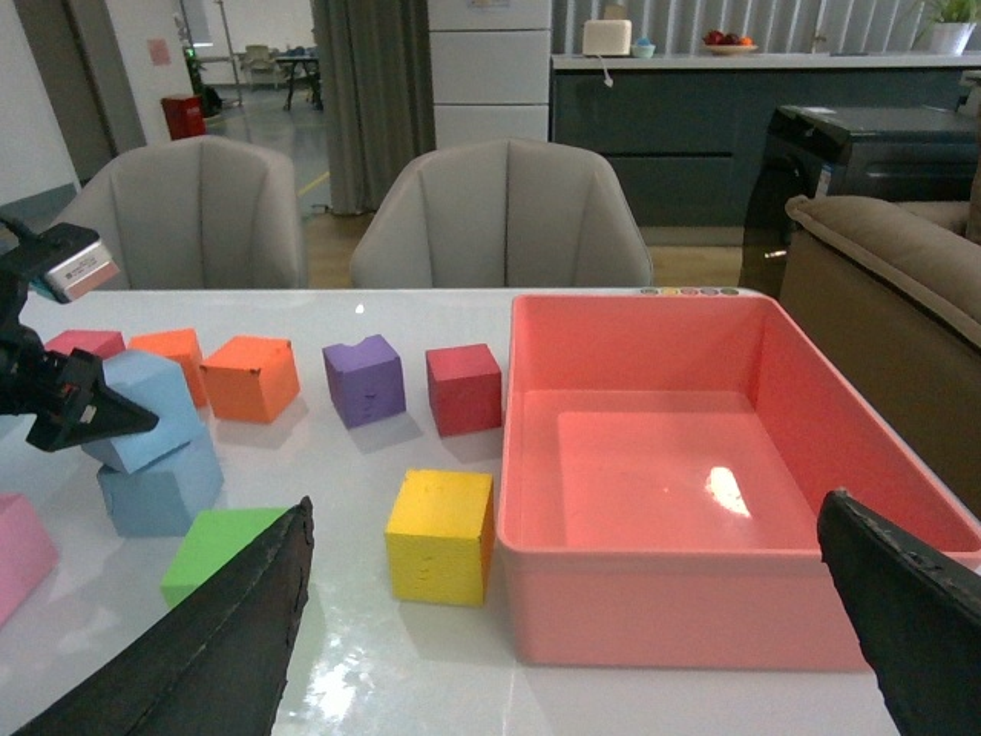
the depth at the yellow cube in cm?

37.0 cm

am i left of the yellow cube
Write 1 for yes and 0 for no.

0

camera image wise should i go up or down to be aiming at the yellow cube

down

